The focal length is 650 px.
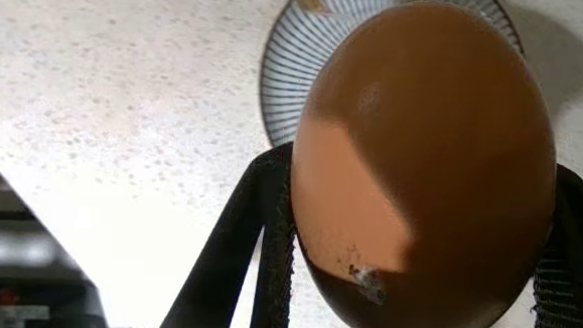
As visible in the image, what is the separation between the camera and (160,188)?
44.9 centimetres

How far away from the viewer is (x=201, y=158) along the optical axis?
0.451m

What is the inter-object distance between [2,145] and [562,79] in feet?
1.276

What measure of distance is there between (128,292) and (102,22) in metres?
0.180

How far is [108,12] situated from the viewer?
44.5 cm

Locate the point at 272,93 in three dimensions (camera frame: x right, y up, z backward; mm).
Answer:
(-12, 46, -433)

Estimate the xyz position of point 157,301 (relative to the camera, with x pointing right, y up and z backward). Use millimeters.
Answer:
(-91, -95, -449)

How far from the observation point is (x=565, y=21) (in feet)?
1.521

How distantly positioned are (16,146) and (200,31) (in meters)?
0.142

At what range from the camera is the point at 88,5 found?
444 mm

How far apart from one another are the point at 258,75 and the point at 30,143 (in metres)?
0.155

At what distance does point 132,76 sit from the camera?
17.59 inches

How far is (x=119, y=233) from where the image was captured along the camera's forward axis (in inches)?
17.62

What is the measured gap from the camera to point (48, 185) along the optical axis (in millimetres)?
445
